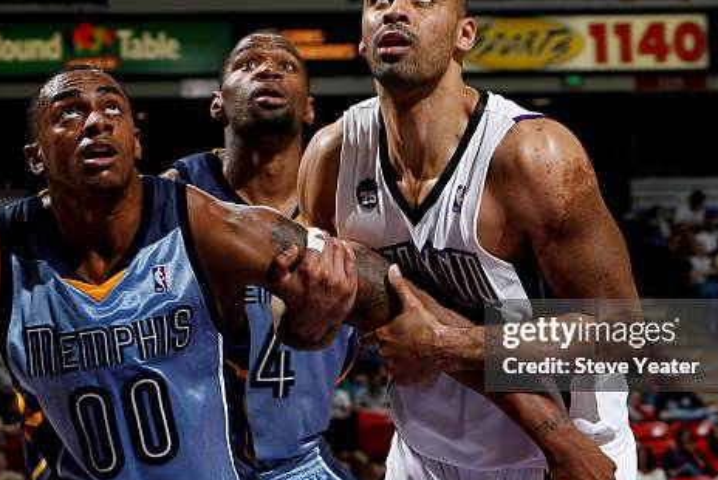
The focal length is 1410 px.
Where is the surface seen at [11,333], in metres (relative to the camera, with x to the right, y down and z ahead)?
(-0.80, 0.21, 3.25)

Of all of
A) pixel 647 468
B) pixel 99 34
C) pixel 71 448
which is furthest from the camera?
pixel 99 34

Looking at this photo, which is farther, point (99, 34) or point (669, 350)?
point (99, 34)

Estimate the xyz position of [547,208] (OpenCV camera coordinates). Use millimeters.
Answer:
(470, -79, 3508)

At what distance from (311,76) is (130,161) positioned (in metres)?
11.8

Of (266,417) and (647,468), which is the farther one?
(647,468)

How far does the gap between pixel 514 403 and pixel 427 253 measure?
0.48 m

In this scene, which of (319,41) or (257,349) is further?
(319,41)

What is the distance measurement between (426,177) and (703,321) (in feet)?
30.4

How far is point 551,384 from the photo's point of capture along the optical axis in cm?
359

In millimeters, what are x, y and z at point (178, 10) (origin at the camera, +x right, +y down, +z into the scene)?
(-1915, -2442, 15030)

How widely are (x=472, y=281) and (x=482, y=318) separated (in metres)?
0.11

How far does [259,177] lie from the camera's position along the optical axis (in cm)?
481

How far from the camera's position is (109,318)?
3207 millimetres

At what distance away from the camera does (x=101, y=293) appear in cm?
325

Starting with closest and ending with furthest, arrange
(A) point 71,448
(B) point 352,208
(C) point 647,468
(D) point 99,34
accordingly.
(A) point 71,448 < (B) point 352,208 < (C) point 647,468 < (D) point 99,34

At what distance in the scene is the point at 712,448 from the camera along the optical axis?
10.6 metres

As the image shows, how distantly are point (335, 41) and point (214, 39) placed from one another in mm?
1291

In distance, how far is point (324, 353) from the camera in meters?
4.53

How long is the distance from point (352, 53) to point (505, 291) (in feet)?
38.3

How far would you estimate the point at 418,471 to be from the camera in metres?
3.75

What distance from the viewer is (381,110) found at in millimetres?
3890

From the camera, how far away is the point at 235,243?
10.9 ft
